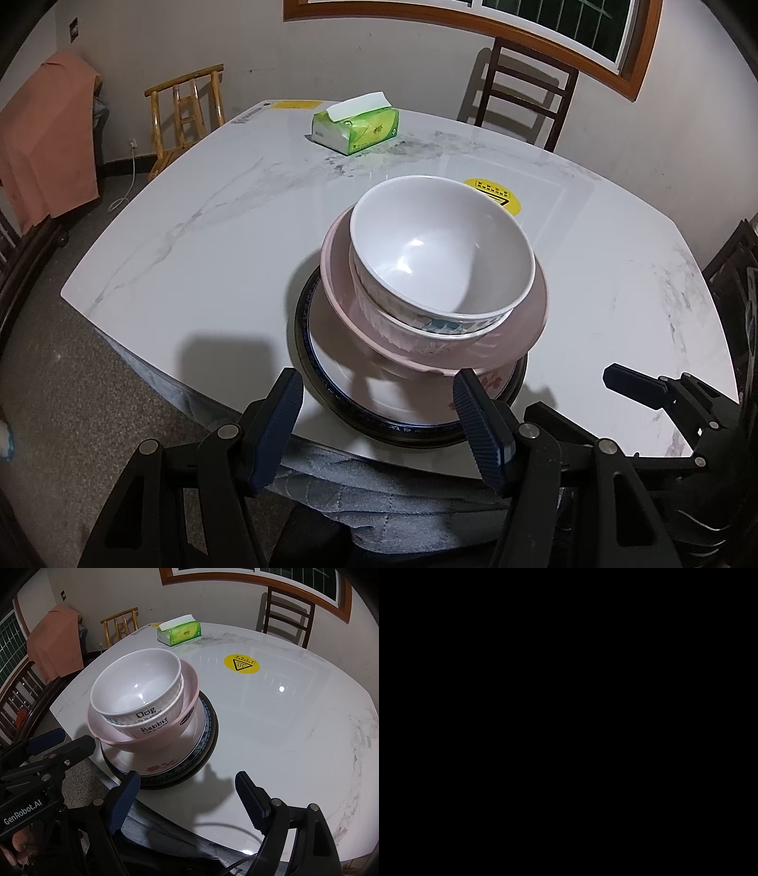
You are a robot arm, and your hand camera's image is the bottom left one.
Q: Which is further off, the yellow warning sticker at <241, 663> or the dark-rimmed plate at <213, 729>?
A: the yellow warning sticker
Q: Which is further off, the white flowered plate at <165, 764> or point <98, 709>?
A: the white flowered plate at <165, 764>
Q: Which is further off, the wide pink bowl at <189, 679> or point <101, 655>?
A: point <101, 655>
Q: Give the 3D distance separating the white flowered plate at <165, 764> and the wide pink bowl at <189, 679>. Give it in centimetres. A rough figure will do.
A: 11 centimetres
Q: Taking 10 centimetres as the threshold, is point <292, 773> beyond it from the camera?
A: yep
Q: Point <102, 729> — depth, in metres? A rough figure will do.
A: 0.16 metres
